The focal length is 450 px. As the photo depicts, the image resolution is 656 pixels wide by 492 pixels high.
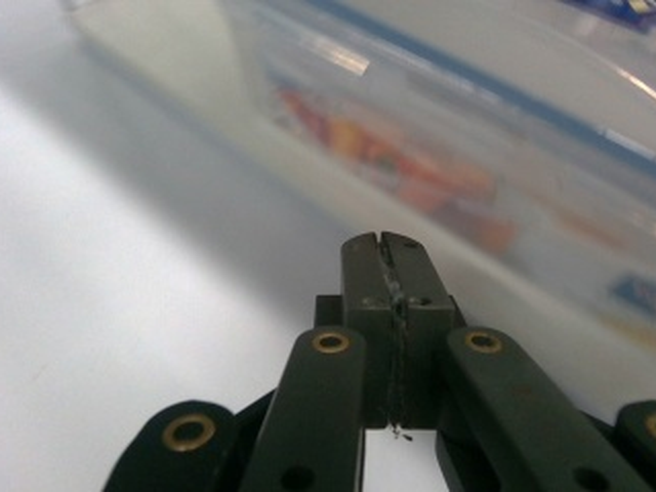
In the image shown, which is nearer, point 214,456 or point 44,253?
point 214,456

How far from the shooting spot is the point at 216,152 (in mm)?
190

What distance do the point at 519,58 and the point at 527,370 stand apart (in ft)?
0.62

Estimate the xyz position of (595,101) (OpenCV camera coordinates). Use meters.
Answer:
(0.121, -0.065, 0.196)

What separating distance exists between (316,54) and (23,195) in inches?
5.37

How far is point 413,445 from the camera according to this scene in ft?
0.43

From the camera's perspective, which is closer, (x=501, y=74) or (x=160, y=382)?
(x=160, y=382)

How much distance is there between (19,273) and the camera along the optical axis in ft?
0.54

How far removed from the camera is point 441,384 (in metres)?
0.08

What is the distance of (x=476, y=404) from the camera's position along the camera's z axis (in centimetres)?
6.2

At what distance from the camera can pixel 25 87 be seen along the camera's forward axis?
0.21 meters

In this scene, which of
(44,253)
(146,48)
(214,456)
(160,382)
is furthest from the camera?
(146,48)

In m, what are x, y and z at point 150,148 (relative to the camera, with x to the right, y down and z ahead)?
(-0.075, -0.041, 0.190)

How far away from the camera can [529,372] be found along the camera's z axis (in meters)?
0.07

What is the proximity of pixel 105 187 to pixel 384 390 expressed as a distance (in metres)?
0.15

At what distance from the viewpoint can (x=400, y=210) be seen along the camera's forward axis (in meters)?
0.17

